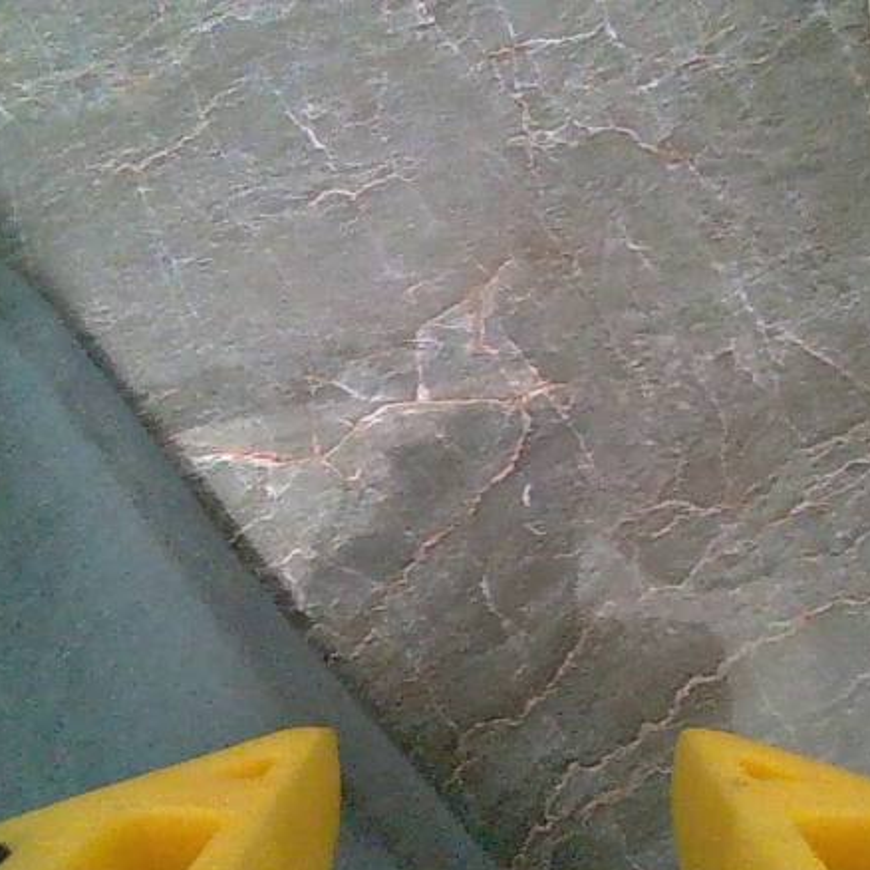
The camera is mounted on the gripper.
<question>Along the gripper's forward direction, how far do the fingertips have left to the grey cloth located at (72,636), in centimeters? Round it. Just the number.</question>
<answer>2</answer>
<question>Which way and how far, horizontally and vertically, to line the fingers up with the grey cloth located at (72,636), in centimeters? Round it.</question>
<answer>left: 6 and up: 0</answer>
